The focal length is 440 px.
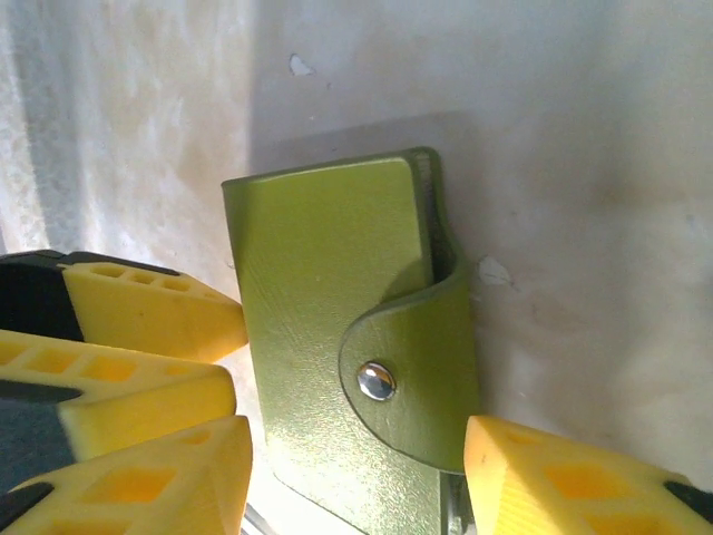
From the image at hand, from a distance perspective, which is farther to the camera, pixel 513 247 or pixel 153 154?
pixel 153 154

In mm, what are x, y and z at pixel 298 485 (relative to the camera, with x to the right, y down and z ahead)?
(-19, 70, 144)

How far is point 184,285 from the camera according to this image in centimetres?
16.3

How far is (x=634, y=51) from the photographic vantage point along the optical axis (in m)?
0.073

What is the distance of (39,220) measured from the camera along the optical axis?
407mm

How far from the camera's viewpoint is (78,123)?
273 mm

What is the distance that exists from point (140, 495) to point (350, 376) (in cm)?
5.3

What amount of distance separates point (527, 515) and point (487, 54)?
8.5 cm

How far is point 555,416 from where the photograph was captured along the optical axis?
0.097 m

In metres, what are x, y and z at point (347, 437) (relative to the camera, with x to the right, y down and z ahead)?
(-0.003, 0.046, 0.122)

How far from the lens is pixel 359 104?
0.380ft

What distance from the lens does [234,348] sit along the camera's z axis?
0.527ft

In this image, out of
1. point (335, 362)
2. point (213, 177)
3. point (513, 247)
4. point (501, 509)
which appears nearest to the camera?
point (501, 509)

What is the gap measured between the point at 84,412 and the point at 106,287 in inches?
2.90

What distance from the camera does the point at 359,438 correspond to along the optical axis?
0.119m

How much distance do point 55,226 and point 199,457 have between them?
0.383 m

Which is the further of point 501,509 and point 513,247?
point 513,247
